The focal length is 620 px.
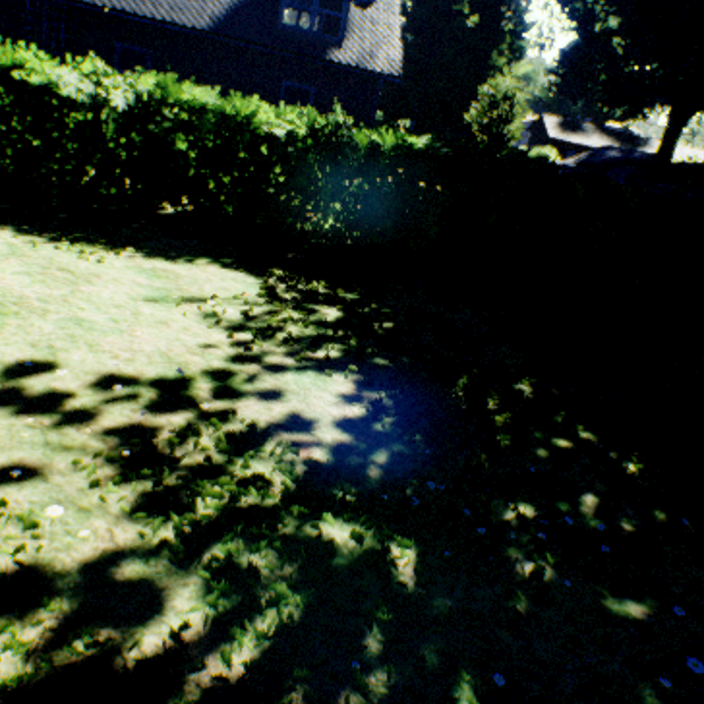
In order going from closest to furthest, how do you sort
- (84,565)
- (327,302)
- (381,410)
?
(84,565), (381,410), (327,302)

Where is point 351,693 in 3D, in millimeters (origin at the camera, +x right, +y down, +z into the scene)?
(-5, 1740, 3376)

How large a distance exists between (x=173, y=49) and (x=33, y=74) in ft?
31.6

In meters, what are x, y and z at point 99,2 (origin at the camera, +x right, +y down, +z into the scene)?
(-7.30, -10.10, 17.02)

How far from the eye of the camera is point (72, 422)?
4995 mm

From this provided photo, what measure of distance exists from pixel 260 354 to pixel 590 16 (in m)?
62.9

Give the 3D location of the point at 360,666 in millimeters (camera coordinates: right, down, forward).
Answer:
(46, 1663, 3492)

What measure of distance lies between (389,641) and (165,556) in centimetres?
143

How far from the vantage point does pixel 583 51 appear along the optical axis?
61.5m

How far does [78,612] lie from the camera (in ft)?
11.1

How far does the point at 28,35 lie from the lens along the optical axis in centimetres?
1733

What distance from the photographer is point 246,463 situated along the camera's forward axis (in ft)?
16.0

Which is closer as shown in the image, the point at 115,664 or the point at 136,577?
the point at 115,664

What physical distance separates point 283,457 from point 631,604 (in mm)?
2728

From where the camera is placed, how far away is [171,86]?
9.68 metres

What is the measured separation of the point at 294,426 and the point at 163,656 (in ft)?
8.13

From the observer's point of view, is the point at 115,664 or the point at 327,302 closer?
the point at 115,664

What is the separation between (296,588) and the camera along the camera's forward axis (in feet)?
12.8

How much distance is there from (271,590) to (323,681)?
25.2 inches

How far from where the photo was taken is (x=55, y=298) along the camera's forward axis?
22.7 ft

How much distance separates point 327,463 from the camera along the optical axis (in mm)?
5194

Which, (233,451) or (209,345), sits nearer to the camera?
(233,451)

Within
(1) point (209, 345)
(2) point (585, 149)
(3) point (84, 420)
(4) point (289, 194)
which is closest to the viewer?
(3) point (84, 420)
